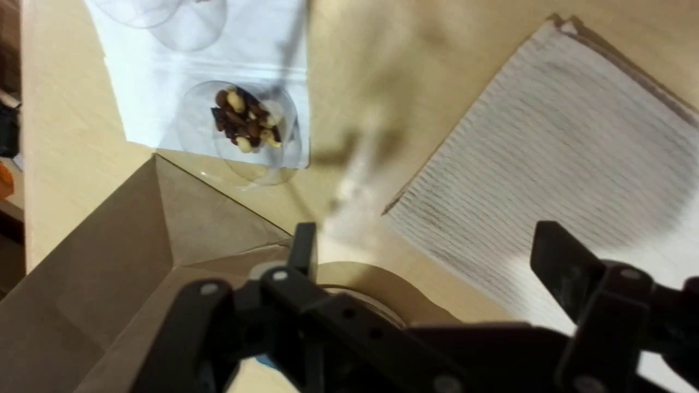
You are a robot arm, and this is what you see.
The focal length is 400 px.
What depth does the camera see the tall paper bag located at (104, 256) at?
Answer: 35.5 cm
Between the paper napkin located at (144, 93) and the folded towel located at (557, 164), which is further from where the shot was taken?
Answer: the paper napkin
Which is nearer to us in this shot, the spot at pixel (159, 39) or the spot at pixel (212, 236)?
Answer: the spot at pixel (159, 39)
